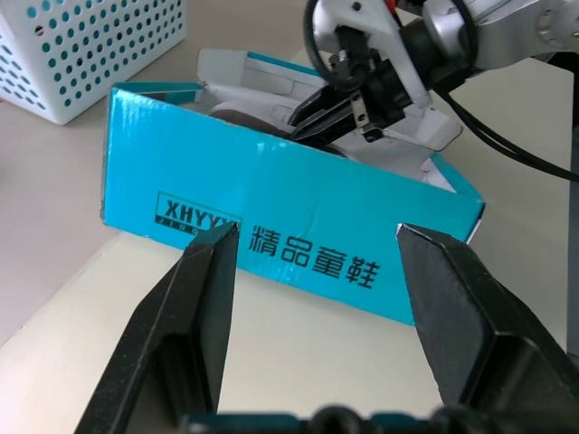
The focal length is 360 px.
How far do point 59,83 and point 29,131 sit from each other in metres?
0.066

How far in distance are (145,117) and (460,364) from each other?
199 millimetres

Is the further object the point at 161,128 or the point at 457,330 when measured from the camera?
the point at 161,128

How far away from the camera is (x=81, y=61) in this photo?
0.348 metres

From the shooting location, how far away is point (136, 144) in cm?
21.3

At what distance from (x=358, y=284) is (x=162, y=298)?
0.174m

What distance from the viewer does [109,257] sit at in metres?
0.290

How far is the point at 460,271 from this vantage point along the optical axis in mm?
71

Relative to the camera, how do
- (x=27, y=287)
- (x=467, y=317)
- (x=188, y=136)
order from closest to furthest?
1. (x=467, y=317)
2. (x=188, y=136)
3. (x=27, y=287)

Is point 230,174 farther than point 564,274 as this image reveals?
No

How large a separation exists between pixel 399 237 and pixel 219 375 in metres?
0.064

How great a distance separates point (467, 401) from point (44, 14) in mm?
391

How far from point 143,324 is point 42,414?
231 mm

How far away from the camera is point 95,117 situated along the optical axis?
1.247 ft

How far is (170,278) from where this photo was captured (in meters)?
0.071

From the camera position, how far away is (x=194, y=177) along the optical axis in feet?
0.704

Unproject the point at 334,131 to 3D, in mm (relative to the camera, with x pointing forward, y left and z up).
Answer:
(273, -34, 67)

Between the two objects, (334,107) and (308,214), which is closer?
(308,214)

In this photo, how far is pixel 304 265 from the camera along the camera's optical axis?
226mm

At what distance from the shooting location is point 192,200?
0.222 metres

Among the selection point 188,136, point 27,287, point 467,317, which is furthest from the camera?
point 27,287

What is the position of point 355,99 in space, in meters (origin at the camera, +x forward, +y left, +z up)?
(0.248, -0.047, 0.083)

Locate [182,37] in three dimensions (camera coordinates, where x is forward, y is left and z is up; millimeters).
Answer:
(451, 136, 232)
